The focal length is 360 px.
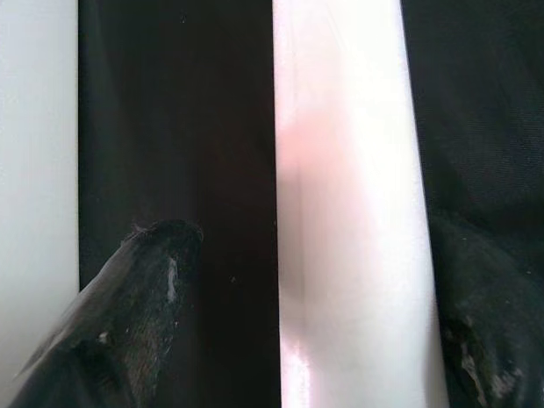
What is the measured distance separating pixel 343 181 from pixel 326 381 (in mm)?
41

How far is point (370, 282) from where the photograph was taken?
0.232 feet

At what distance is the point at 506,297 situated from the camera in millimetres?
62

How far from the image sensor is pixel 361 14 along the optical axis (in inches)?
3.41

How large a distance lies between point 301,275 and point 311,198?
17 millimetres

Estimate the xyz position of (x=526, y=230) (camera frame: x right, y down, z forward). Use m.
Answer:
(0.068, 0.007, 0.094)

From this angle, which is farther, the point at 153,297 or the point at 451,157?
the point at 451,157

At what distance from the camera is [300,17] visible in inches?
3.46

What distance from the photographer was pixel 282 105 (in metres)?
0.087

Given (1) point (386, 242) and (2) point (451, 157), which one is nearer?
(1) point (386, 242)

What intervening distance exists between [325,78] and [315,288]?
48 millimetres

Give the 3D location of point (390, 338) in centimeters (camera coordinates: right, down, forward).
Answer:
(2.3, 2.6, 6.8)

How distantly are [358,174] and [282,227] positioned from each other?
22 millimetres

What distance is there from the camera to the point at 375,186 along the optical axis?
0.076m

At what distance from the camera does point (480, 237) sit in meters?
0.076

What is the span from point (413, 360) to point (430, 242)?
2.4 centimetres

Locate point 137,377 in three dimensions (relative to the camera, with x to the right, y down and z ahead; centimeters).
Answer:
(-2.4, 3.1, 6.2)

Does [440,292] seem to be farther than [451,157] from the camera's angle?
No

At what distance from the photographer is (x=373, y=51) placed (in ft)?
0.276

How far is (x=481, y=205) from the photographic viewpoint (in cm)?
9.8

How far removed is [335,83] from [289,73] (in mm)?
13
